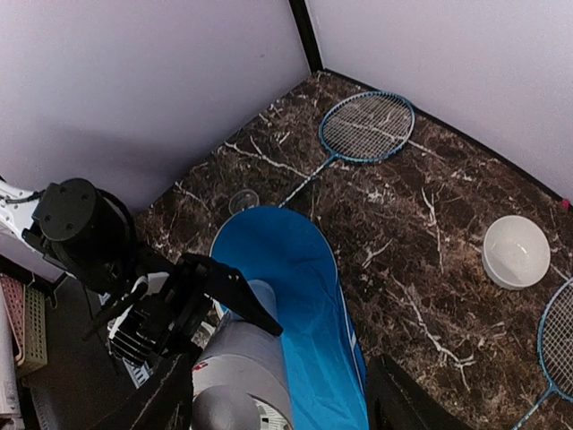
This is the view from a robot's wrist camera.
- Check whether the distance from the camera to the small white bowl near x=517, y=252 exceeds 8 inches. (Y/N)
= Y
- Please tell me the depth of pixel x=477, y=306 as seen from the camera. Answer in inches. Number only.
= 15.7
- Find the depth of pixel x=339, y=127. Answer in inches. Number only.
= 26.4
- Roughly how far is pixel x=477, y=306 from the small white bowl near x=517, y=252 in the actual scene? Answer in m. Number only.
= 0.111
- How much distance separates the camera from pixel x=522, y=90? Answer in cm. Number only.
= 38.9
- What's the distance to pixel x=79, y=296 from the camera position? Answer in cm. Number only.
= 65.0
